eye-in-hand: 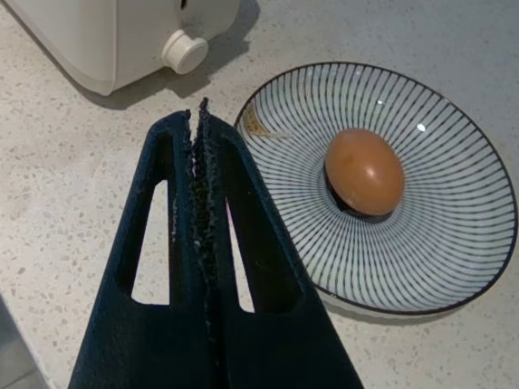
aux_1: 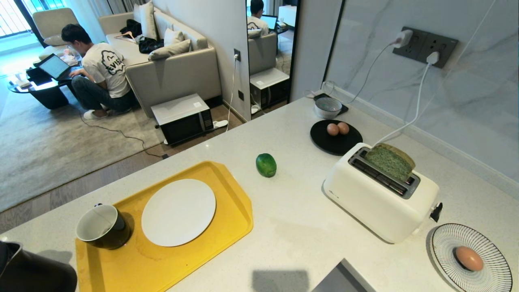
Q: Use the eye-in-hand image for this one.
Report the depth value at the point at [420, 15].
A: Its depth is about 52.9 cm.
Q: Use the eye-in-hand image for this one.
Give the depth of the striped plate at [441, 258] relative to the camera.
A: 39.9 cm from the camera.
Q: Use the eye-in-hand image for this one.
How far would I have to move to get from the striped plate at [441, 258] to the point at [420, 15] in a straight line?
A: About 23.5 cm, straight-line.
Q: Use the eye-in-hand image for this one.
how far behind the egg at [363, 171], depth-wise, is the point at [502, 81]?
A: 12.9 cm more distance.
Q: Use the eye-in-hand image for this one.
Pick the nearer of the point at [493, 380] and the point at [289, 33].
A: The point at [493, 380], I think.
